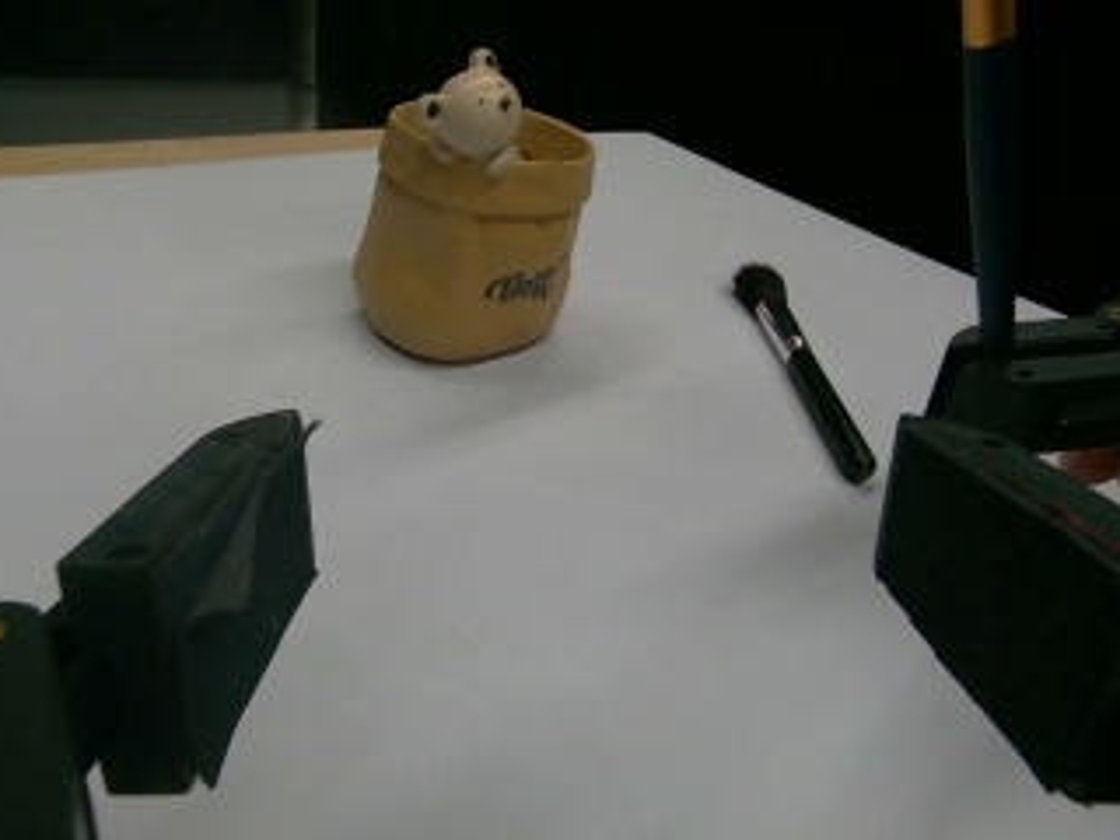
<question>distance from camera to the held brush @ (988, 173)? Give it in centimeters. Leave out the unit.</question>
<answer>13.6</answer>
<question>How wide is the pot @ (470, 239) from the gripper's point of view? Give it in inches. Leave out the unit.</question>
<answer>2.8</answer>
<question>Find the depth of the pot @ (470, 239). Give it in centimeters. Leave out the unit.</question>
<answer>25.6</answer>
